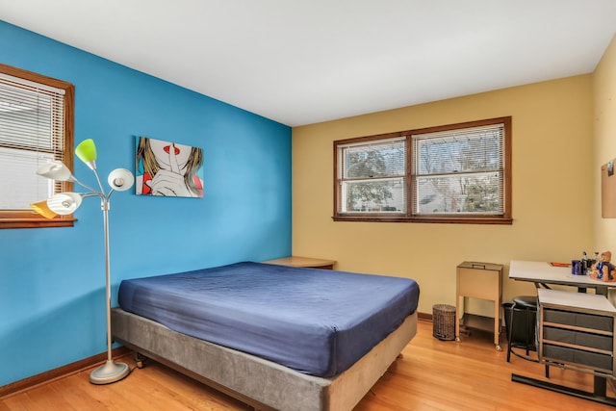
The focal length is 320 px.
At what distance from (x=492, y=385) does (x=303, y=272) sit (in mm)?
1860

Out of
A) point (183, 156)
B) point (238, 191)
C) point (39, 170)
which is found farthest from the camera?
point (238, 191)

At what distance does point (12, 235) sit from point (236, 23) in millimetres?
2208

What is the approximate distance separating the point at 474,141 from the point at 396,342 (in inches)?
97.2

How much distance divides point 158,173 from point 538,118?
3.91 metres

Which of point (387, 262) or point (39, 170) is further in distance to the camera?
point (387, 262)

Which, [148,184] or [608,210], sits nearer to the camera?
[608,210]

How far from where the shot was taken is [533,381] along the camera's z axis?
2396mm

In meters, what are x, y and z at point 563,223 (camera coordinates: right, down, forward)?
(2.53, 0.18, 3.19)

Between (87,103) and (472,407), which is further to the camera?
(87,103)

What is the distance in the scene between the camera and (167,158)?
10.8 feet

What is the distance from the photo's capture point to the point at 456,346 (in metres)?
3.14

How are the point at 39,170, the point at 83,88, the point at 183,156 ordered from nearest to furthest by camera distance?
the point at 39,170 < the point at 83,88 < the point at 183,156

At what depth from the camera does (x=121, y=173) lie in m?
2.45

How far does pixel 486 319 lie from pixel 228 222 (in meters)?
3.11

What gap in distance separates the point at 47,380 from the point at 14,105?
207 centimetres

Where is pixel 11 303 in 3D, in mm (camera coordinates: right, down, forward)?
(-2118, 700, 2293)

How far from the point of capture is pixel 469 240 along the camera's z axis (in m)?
3.63

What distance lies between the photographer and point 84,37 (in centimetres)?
248

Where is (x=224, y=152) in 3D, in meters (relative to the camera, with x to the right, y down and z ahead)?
(-1.03, -0.65, 3.96)

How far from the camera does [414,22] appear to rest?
2.28 meters

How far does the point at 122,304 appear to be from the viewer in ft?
9.21

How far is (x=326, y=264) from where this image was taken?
14.5 ft
